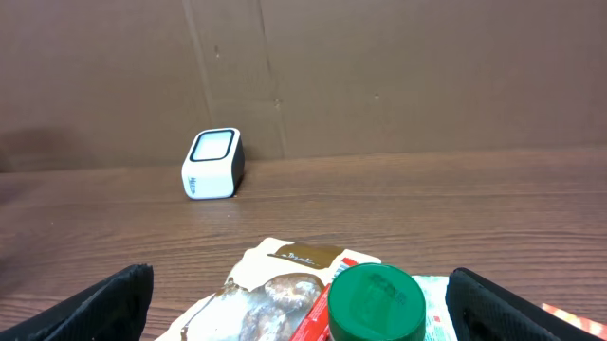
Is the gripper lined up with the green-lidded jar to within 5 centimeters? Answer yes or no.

no

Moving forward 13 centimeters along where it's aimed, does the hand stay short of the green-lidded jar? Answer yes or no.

no

